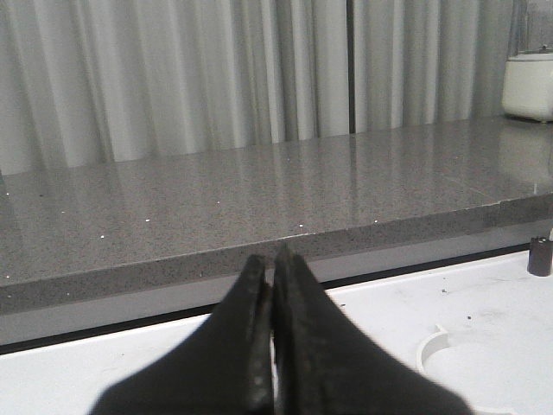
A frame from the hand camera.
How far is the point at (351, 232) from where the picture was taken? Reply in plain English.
I'd estimate 61.5 cm.
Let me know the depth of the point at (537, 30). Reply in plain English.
Around 130.0 cm.
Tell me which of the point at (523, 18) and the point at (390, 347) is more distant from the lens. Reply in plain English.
The point at (523, 18) is further away.
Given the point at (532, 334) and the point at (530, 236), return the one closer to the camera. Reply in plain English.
The point at (532, 334), by the look of it.
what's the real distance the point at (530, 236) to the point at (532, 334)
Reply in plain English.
roughly 24.3 cm
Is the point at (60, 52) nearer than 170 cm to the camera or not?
Yes
